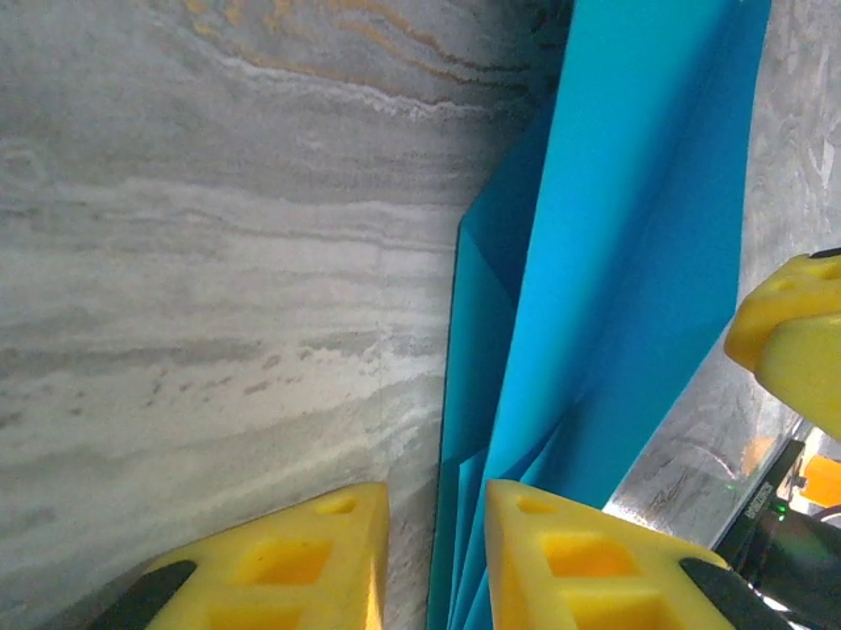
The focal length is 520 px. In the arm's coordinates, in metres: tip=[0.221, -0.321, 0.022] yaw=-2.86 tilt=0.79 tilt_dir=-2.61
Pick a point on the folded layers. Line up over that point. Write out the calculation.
Folded layers: pixel (618, 236)
Going straight down, the gripper lands at: (404, 490)
Offset right in the picture ≈ 0.042 m
Offset up in the picture ≈ 0.046 m
Picture right, in the arm's axes = (cos(yaw), sin(yaw)) = (cos(-2.86), sin(-2.86)) = (-0.961, -0.278)
Picture up, in the arm's axes = (-sin(yaw), cos(yaw)) = (0.278, -0.961)
Move = offset right × picture right + offset up × picture up = 0.042 × (-0.961, -0.278) + 0.046 × (0.278, -0.961) = (-0.028, -0.056) m
Goal = tip + move = (0.221, -0.321) + (-0.028, -0.056) = (0.193, -0.377) m
Distance to move = √((-0.028)² + (-0.056)²) = 0.063 m
Already lined up (within 0.02 m)? 0.063 ≥ 0.02, so no
